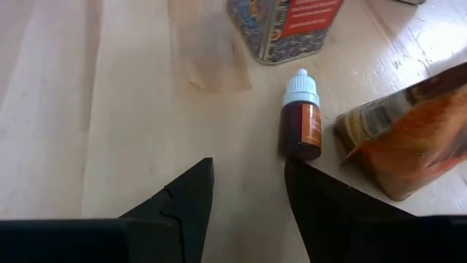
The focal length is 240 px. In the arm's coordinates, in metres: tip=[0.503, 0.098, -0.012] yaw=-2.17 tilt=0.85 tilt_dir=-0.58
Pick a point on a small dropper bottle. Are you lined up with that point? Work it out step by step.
Small dropper bottle: pixel (300, 116)
Where the gripper would land if it went straight down: (255, 171)
Offset right in the picture ≈ 0.018 m
Offset up in the picture ≈ 0.017 m
Picture right, in the arm's axes = (cos(yaw), sin(yaw)) = (cos(-2.17), sin(-2.17)) = (-0.564, -0.826)
Picture up, in the arm's axes = (-sin(yaw), cos(yaw)) = (0.826, -0.564)
Move = offset right * picture right + offset up * picture up = 0.018 * (-0.564, -0.826) + 0.017 * (0.826, -0.564) = (0.004, -0.024) m
New position = tip + move = (0.503, 0.098) + (0.004, -0.024) = (0.507, 0.074) m
Distance to move = sqrt(0.004^2 + (-0.024)^2) = 0.024 m
Lined up (within 0.02 m)? 0.024 >= 0.02, so no
